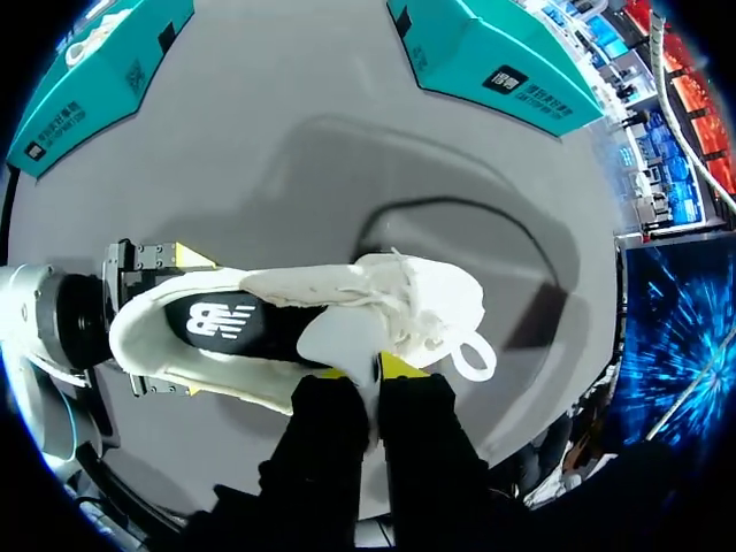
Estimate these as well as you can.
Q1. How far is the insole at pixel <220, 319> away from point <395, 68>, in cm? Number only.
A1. 36.4

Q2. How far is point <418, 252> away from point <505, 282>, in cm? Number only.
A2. 13.5

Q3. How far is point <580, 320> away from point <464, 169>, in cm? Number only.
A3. 38.7

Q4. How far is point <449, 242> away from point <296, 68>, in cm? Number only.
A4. 28.9

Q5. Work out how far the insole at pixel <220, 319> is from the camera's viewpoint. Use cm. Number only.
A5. 15.5

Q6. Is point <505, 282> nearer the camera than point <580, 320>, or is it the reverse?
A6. point <505, 282>

